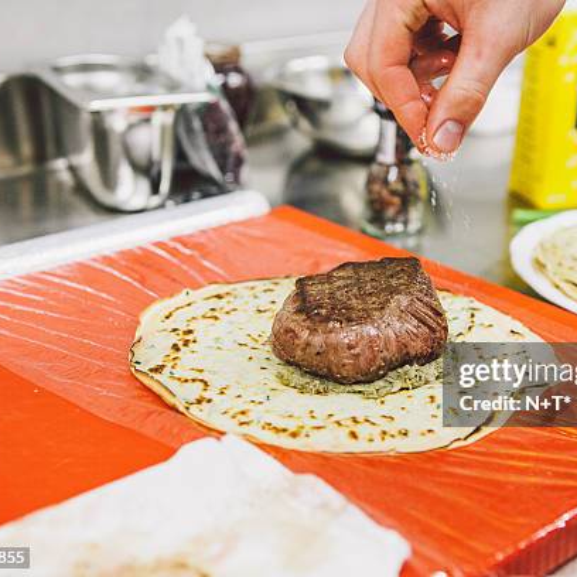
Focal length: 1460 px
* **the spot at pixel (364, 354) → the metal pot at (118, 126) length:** 386 mm
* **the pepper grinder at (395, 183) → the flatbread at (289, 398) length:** 349 mm
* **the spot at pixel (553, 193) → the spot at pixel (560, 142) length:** 48 mm
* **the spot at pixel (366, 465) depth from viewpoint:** 831 mm
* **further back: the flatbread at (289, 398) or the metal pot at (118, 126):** the metal pot
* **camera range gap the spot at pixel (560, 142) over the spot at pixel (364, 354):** 357 mm
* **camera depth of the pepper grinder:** 1201 mm
